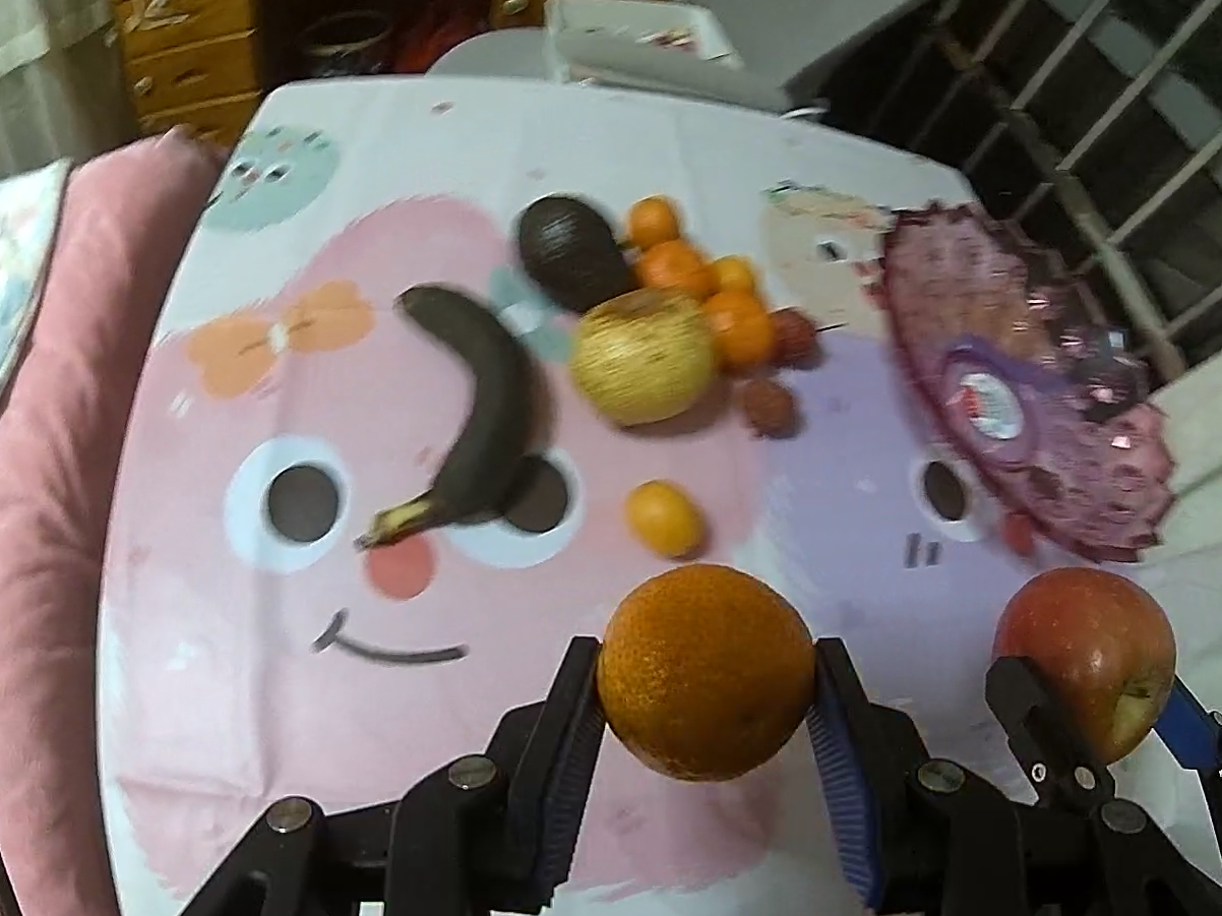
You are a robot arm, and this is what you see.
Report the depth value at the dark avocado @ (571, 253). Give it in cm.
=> I'd estimate 29.9 cm.
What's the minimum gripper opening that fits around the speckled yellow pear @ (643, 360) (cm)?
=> Best guess: 6.9 cm.
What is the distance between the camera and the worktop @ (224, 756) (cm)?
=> The worktop @ (224, 756) sits about 19.6 cm away.
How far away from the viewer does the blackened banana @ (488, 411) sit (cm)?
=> Its depth is about 27.1 cm.
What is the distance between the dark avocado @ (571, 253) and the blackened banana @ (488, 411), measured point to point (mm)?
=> 95 mm
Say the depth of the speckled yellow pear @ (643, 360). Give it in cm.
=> It's about 27.4 cm away.
